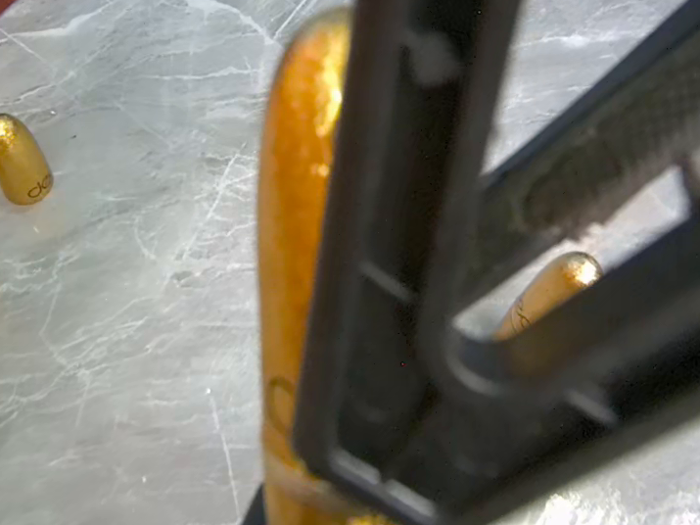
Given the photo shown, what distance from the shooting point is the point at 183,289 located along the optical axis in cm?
26.3

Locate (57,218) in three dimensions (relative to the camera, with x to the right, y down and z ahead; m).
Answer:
(-0.118, -0.018, 0.269)

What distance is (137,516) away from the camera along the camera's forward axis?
232mm

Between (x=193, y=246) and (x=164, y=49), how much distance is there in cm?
10.1

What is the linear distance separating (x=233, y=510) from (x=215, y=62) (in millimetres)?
182

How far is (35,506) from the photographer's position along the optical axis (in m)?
0.230

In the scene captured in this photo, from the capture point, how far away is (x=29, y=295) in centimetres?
25.6

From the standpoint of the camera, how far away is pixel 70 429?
0.787 feet

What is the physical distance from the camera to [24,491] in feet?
0.759

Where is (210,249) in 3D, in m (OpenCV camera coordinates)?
(-0.056, -0.007, 0.270)

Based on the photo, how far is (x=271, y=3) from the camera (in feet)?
1.072

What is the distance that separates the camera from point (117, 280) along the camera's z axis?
0.859 ft

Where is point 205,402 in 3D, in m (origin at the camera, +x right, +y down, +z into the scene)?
(-0.051, 0.044, 0.247)

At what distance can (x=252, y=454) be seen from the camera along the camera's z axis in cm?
24.2
